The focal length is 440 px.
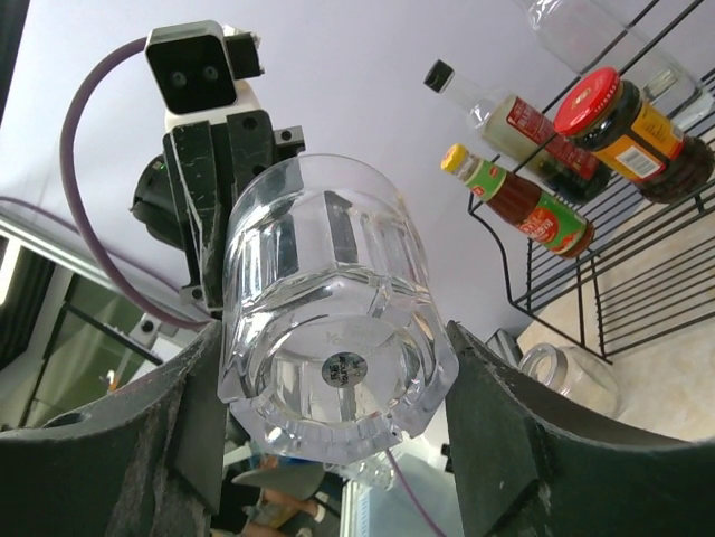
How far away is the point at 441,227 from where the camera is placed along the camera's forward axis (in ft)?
2.48

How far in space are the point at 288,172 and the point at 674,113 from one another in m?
0.48

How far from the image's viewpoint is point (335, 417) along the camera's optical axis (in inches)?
4.54

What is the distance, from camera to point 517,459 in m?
0.08

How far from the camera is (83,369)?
12.747 ft

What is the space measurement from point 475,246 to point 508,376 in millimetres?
697

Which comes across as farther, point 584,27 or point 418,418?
point 584,27

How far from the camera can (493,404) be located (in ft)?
0.30

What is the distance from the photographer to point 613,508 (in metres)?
0.06

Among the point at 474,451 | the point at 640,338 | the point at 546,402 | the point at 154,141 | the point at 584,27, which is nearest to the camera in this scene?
the point at 546,402

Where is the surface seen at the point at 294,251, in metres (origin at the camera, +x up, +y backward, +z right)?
(0.006, -0.122, -0.017)

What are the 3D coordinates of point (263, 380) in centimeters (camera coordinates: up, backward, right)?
(-2.7, -11.0, -2.4)

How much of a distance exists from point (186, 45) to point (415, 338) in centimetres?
20.9

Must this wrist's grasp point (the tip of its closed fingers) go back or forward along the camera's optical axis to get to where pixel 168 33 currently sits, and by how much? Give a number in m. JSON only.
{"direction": "forward", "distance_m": 0.084}

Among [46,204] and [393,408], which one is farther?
[46,204]

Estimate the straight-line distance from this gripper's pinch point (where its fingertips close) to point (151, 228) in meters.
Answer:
0.25

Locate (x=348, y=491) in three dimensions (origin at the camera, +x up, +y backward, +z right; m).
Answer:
(-0.527, -1.047, -0.023)

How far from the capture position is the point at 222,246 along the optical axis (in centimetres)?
17.6

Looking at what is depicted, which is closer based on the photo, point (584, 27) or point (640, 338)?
point (584, 27)

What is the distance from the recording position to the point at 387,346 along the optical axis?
11.1 cm

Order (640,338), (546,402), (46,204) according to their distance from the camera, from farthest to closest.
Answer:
(46,204)
(640,338)
(546,402)

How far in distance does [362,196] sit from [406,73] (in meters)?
0.58

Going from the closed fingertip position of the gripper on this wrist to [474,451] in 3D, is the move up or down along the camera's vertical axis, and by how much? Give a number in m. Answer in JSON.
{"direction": "down", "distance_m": 0.023}

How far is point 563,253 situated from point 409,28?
0.39 metres

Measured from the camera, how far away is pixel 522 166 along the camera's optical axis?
517mm

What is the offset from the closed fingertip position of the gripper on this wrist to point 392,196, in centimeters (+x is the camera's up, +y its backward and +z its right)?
(4.7, -0.8, 1.6)

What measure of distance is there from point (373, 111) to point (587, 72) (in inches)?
12.54
